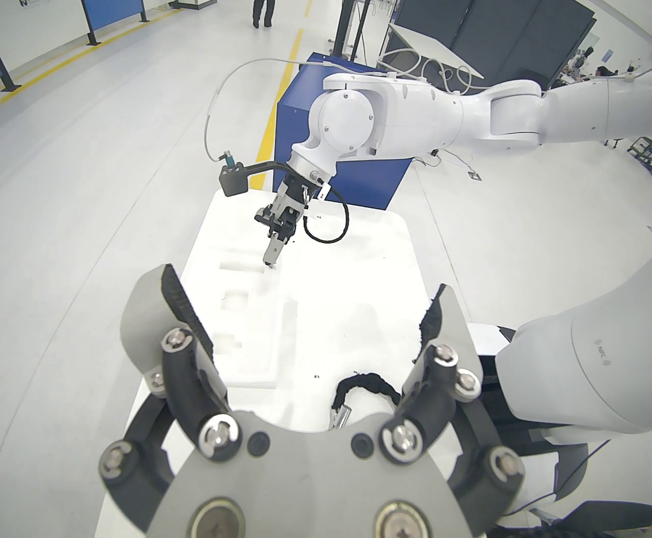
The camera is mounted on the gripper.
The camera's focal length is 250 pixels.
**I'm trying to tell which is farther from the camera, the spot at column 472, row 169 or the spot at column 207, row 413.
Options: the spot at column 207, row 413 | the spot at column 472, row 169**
the spot at column 472, row 169

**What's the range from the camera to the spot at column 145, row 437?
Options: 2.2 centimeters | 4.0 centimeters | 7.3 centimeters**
7.3 centimeters

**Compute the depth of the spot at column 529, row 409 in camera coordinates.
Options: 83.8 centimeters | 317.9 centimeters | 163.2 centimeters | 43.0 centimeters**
43.0 centimeters

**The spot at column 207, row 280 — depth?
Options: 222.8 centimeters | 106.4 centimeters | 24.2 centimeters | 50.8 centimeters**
50.8 centimeters

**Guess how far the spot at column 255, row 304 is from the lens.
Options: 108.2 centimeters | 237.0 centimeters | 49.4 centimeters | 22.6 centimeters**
49.4 centimeters

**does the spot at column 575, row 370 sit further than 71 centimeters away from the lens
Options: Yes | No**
No

